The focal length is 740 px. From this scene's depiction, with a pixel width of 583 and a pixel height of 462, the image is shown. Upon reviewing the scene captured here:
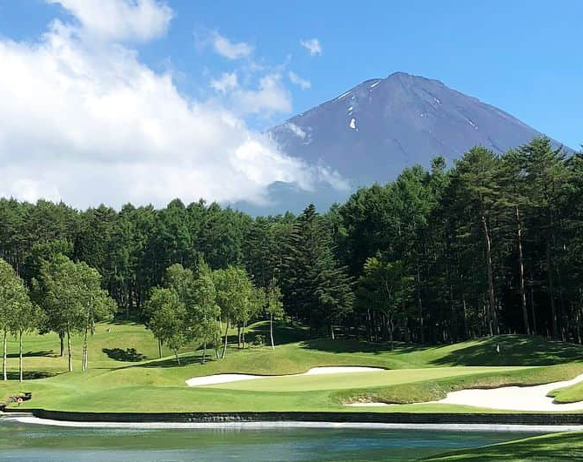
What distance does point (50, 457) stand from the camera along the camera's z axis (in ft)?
89.9

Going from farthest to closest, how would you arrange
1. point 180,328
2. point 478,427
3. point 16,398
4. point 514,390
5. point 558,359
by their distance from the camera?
point 180,328
point 558,359
point 16,398
point 514,390
point 478,427

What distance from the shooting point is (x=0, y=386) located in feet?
203

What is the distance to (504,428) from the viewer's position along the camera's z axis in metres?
34.6

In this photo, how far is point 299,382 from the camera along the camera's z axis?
55.1 metres

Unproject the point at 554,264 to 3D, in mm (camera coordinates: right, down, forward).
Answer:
(27202, 3341, 79383)

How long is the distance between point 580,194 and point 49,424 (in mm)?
56261

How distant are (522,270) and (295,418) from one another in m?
48.0

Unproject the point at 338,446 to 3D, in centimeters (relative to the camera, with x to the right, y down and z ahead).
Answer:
(181, 839, 2957)

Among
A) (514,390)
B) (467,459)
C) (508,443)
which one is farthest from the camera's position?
(514,390)

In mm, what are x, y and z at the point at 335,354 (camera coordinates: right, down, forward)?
(4239, 12119, 74216)

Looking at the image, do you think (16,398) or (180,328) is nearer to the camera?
(16,398)

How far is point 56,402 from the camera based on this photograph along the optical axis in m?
48.3

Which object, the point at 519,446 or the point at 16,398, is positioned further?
the point at 16,398

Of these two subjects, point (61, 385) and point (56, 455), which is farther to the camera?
point (61, 385)

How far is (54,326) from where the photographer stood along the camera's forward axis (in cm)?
7494

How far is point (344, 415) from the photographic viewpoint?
39125 millimetres

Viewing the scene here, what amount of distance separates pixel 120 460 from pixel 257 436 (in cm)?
951

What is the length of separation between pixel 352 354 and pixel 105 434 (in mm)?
42038

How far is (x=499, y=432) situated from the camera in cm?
3333

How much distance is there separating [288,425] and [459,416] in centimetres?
858

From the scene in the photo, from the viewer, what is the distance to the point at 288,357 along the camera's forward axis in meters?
70.5

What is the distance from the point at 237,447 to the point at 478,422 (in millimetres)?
12685
